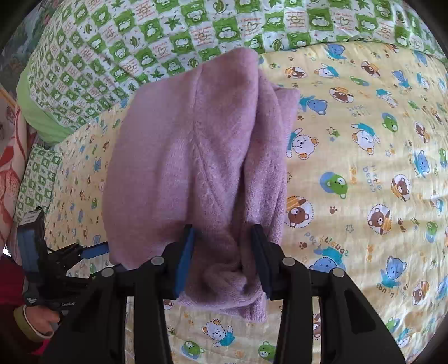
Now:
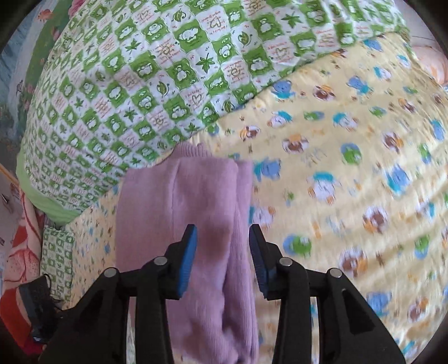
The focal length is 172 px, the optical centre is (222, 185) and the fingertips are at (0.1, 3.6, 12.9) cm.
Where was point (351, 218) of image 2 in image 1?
[383, 175]
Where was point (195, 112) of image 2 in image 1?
[244, 38]
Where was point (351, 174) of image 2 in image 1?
[388, 138]
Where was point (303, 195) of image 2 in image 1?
[346, 136]
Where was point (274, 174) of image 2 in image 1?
[320, 110]
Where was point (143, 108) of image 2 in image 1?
[190, 19]
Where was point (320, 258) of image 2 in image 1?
[354, 203]
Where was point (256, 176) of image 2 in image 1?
[301, 106]
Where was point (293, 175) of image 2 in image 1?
[338, 117]
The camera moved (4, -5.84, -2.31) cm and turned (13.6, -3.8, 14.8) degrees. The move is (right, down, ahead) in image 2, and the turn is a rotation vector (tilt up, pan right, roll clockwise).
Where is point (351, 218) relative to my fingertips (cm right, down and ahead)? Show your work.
Match in image 1: (383, 175)
Lens distortion: too large to triangulate
Depth: about 13.2 cm
Right of the camera: about 12.7 cm
Down from the camera: about 3.3 cm
From the fingertips = (right, down, depth) - fingertips = (12.7, 3.3, 13.2) - (0.1, 3.6, 12.9) = (12.6, -0.3, 0.3) cm
Is that point where the fingertips would close? no
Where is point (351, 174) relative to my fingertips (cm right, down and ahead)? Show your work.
Match in image 1: (388, 138)
Lens distortion: too large to triangulate
Depth: about 14.0 cm
Right of the camera: about 13.3 cm
Down from the camera: about -1.1 cm
From the fingertips = (right, down, depth) - fingertips = (13.3, -1.1, 14.0) - (0.1, 3.6, 12.9) = (13.2, -4.7, 1.1) cm
Is that point where the fingertips would close? no
